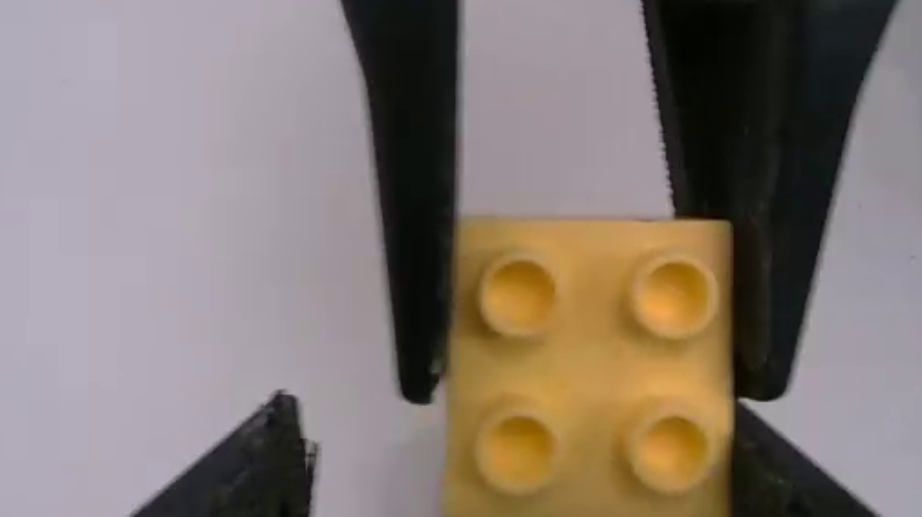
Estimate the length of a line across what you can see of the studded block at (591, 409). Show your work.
Real size ≈ 3.2 cm
Opposite edges: (446, 407), (734, 412)
Size in pixels = √((734 − 446)² + (412 − 407)²) = 288 px
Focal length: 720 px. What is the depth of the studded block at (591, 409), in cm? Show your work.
Distance = focal length × real size ÷ size in pixels = 720 × 3.2 ÷ 288 = 8.0 cm
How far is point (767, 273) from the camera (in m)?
0.075
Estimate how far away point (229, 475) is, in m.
0.072
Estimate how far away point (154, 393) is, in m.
0.271
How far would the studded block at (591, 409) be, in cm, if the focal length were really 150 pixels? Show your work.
Distance = focal length × real size ÷ size in pixels = 150 × 3.2 ÷ 288 = 1.7 cm
